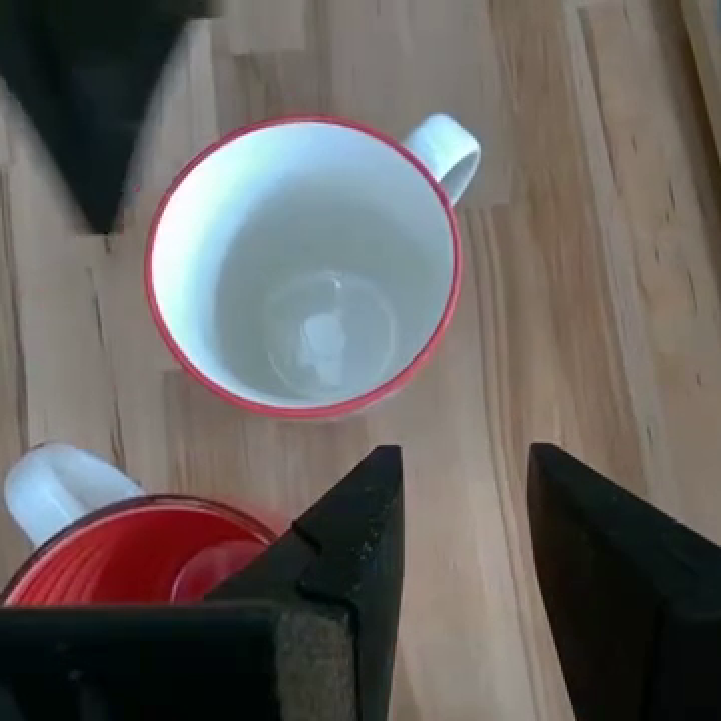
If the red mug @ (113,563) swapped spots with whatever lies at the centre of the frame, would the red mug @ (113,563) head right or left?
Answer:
Right.
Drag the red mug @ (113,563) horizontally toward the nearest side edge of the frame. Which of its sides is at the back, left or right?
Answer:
Right.
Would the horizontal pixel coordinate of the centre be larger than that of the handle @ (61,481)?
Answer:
Yes.
